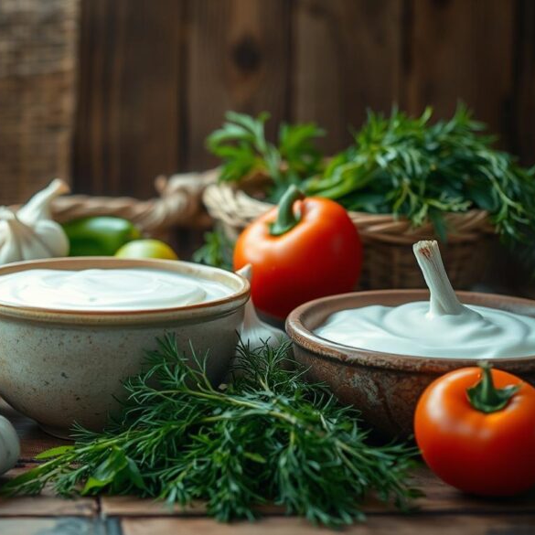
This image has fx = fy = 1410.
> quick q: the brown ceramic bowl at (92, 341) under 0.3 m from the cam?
no
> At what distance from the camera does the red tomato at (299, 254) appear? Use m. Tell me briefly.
It's roughly 0.899 m from the lens.
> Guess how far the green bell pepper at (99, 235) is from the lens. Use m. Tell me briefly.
The green bell pepper at (99, 235) sits about 1.065 m away.
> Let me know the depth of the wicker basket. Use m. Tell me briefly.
0.951 m from the camera.
